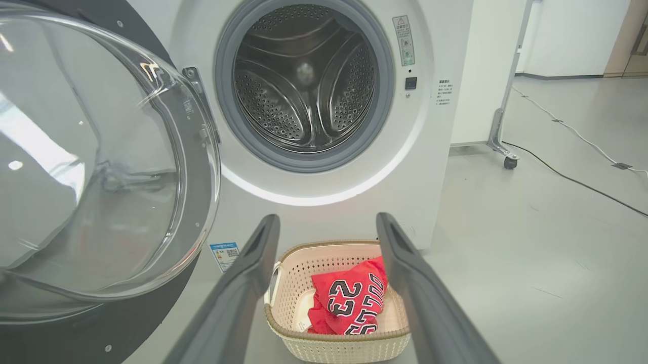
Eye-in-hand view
Out of the point at (499, 252) and the point at (538, 147), the one further from the camera is the point at (538, 147).
Seen from the camera, the point at (157, 207) lies at a depth of 31.0cm.
The distance of the point at (499, 252) from the point at (157, 207) is about 81.3cm.
Between the point at (400, 20) and the point at (139, 158), the one more in the foreground is the point at (139, 158).
The point at (561, 98) appears at a camera distance of 197.2cm.
